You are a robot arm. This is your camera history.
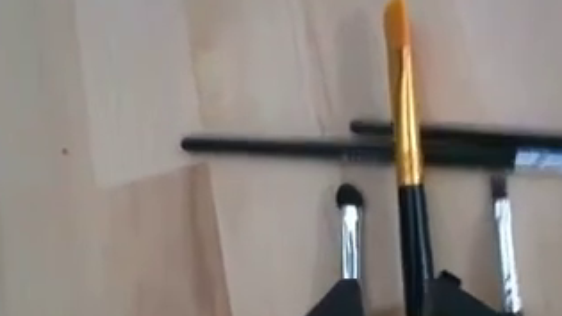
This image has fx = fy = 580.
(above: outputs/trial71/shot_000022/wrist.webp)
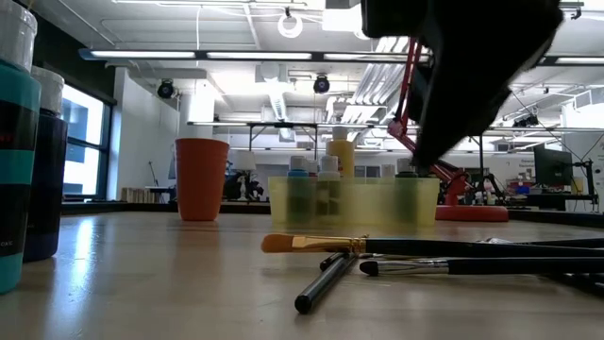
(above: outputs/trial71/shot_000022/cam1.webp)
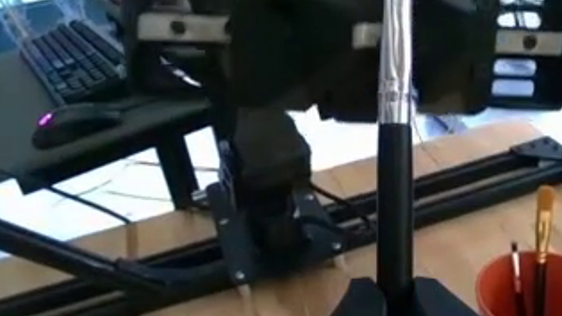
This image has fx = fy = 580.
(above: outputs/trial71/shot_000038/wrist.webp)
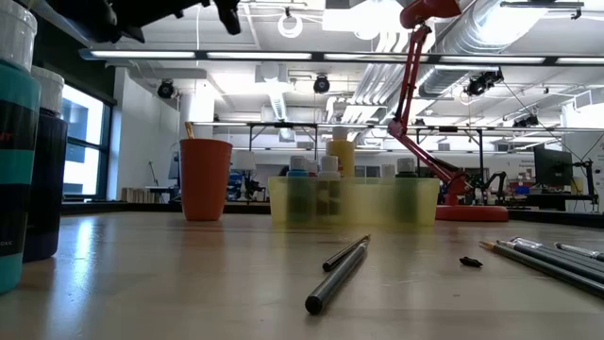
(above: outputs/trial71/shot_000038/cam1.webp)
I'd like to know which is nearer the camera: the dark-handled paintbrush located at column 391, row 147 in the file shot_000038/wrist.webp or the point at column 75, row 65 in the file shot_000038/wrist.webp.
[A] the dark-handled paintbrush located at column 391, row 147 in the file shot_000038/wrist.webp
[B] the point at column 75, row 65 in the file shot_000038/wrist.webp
A
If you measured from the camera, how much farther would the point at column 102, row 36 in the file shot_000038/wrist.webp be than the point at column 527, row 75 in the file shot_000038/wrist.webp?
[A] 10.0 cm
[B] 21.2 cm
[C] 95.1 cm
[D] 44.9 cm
C
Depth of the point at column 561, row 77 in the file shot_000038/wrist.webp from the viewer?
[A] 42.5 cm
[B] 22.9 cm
B
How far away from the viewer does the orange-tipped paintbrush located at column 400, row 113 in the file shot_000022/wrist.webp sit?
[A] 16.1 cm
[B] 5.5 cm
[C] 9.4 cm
A
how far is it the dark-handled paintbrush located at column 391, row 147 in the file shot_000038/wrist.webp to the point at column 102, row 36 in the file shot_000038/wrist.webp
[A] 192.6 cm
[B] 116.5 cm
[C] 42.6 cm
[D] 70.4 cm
B
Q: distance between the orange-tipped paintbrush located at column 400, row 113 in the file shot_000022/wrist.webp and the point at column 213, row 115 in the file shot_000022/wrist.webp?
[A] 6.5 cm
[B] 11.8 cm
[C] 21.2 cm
A
